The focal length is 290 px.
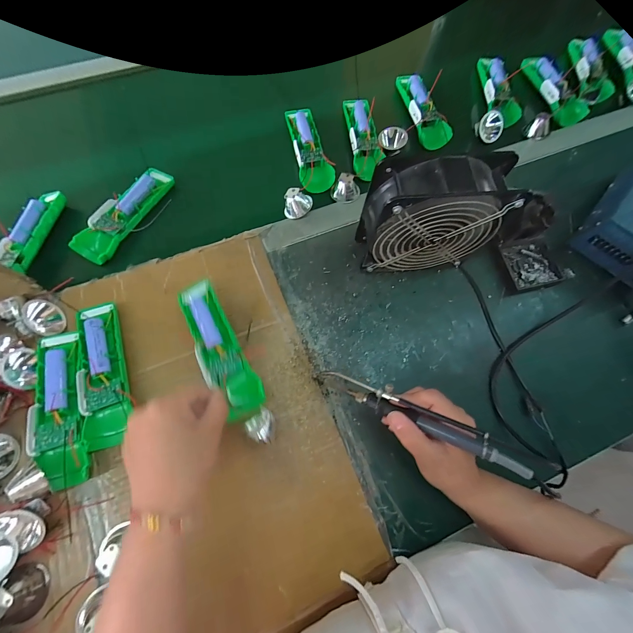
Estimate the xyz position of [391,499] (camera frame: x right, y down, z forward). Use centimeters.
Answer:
(8.1, 20.0, 31.9)

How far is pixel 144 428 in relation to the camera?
8.80 inches

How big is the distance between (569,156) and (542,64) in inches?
5.67

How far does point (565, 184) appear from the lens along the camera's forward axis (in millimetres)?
419

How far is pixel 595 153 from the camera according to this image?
15.16 inches

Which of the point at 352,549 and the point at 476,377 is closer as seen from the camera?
the point at 352,549

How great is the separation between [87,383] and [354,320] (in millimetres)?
307

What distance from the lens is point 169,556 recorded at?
0.643 feet

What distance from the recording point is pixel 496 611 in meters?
0.192

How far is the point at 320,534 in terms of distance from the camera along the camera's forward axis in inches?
11.74

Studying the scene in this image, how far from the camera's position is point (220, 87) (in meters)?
0.517

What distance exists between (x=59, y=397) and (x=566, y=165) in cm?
69.4

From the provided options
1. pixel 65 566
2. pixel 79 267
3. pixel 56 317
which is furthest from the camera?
pixel 79 267

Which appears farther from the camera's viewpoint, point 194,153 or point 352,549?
point 194,153

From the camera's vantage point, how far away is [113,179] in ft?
1.746

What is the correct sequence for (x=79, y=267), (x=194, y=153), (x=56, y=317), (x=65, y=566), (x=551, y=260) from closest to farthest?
1. (x=65, y=566)
2. (x=56, y=317)
3. (x=551, y=260)
4. (x=79, y=267)
5. (x=194, y=153)

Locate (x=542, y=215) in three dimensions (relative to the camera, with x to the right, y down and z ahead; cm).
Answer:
(25.6, -11.4, 33.1)

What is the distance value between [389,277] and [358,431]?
0.201m

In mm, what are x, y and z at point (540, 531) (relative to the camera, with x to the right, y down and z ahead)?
(204, 196, 267)

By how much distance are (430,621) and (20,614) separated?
338 millimetres

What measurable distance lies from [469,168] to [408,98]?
26.2 cm

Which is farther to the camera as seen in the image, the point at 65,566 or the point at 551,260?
the point at 551,260

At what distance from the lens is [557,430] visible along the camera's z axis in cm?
54.2
